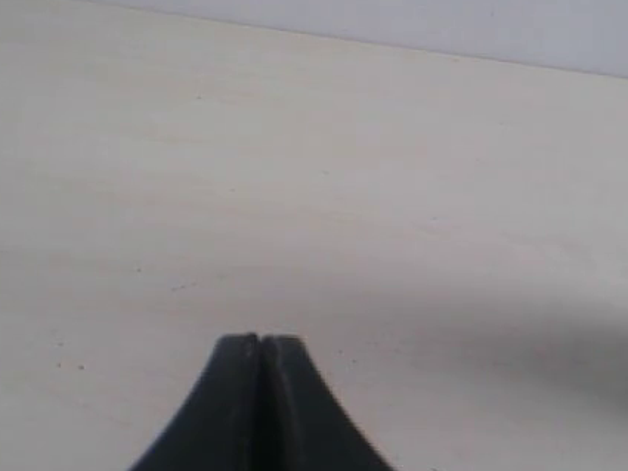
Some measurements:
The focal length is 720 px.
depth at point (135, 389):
323 millimeters
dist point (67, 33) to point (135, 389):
365 millimeters
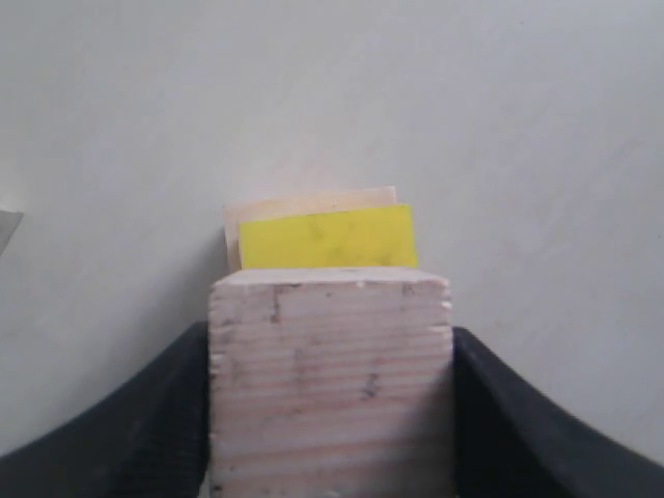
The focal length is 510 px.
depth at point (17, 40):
297 millimeters
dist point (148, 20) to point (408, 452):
304 millimeters
